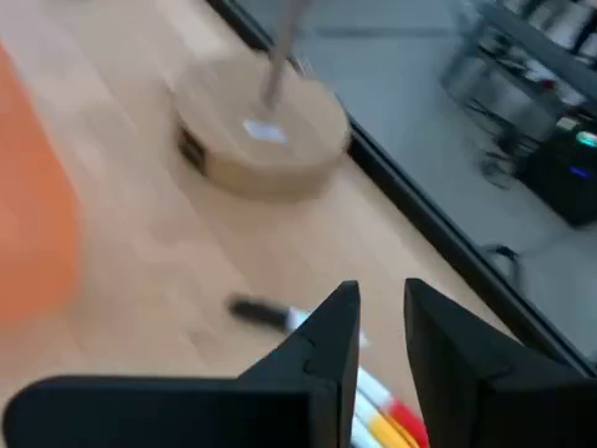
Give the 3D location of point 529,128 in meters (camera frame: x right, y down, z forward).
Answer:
(1.222, -0.505, 2.016)

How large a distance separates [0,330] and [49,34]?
10.62 inches

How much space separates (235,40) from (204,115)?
0.635 feet

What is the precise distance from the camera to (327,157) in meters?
0.31

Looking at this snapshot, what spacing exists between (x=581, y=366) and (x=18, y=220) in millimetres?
386

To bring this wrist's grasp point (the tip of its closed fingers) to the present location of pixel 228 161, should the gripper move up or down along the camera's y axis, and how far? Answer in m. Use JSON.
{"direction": "up", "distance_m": 0.062}

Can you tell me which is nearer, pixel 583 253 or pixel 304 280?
pixel 304 280

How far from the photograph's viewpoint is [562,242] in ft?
5.87

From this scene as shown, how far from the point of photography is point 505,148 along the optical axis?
6.754 feet

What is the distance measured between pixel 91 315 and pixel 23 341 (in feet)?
0.10

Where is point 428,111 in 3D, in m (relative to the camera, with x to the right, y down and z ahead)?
(0.748, -0.647, 2.250)

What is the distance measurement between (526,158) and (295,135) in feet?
6.58

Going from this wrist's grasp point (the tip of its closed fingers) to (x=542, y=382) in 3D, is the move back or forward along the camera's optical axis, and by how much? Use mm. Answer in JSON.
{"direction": "back", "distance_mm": 55}

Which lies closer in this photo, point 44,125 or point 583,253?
point 44,125

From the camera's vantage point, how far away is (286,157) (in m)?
0.29

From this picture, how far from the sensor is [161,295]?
0.24m

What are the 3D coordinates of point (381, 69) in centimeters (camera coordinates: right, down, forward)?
(50.7, -94.3, 241.5)

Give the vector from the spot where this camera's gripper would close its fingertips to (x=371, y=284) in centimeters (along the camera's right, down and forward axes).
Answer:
(3.2, 2.5, 18.1)

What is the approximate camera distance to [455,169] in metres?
1.93

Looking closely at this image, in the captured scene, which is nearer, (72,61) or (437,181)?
(72,61)

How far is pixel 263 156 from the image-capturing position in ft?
0.95

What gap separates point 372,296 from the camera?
0.28 metres

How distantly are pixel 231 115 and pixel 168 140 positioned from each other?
5.5cm

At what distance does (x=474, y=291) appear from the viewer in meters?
0.32

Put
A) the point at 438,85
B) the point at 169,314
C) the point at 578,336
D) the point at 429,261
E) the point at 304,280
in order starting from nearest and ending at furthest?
the point at 169,314 → the point at 304,280 → the point at 429,261 → the point at 578,336 → the point at 438,85

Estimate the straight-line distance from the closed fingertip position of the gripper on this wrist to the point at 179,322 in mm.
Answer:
157

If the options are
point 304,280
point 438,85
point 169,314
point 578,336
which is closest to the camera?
point 169,314
